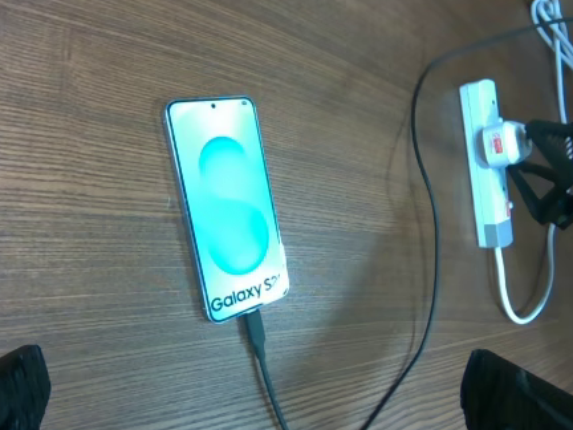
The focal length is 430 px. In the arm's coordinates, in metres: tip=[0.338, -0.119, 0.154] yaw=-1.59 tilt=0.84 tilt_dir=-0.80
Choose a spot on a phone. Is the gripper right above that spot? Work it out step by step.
Phone: pixel (212, 124)
Going straight down, the gripper lands at: (63, 303)
Error right in the image ≈ 0.084 m
Error up in the image ≈ 0.113 m
Image right, in the arm's axes = (cos(yaw), sin(yaw)) = (cos(-1.59), sin(-1.59)) = (-0.019, -1.000)
Image up, in the arm's axes = (-sin(yaw), cos(yaw)) = (1.000, -0.019)
Move = error right × image right + error up × image up = 0.084 × (-0.019, -1.000) + 0.113 × (1.000, -0.019) = (0.111, -0.086) m
Target = tip + move = (0.338, -0.119) + (0.111, -0.086) = (0.449, -0.205) m
Length of the move = √(0.111² + (-0.086)²) = 0.140 m
Lined up (within 0.02 m)? 0.140 ≥ 0.02, so no
